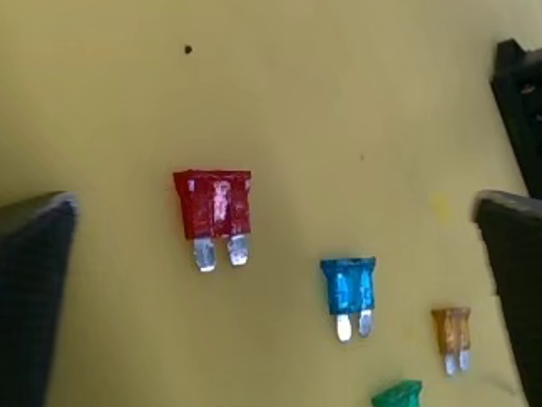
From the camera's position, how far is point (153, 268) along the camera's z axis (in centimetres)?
11.7

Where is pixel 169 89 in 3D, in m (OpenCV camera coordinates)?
(-0.020, -0.023, 0.131)

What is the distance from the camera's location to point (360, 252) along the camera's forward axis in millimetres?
175

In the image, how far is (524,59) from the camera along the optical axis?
305 millimetres

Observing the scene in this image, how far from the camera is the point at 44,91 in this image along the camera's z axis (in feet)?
0.35

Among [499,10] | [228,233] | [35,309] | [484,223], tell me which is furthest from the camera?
[499,10]

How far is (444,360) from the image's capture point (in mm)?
198

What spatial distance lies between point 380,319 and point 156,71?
8.9 cm

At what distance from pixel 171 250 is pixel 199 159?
0.071ft

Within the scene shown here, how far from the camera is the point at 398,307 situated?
18.4 centimetres

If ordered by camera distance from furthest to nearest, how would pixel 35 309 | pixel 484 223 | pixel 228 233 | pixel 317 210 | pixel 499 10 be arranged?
1. pixel 499 10
2. pixel 317 210
3. pixel 228 233
4. pixel 484 223
5. pixel 35 309

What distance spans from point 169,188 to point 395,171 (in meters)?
0.10

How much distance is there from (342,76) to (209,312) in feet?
0.30

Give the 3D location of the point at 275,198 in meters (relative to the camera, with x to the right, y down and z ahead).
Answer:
(0.001, -0.001, 0.151)

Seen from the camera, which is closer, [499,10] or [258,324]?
[258,324]

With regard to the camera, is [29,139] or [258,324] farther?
[258,324]

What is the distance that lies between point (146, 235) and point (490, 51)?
240 mm

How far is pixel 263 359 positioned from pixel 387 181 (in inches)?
3.14

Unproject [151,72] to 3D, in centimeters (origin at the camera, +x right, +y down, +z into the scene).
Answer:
(-2.4, -2.6, 12.8)

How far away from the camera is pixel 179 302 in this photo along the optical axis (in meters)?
0.12

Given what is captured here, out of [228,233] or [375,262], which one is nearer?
[228,233]

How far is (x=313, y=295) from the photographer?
15.4cm

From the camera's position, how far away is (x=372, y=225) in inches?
7.19
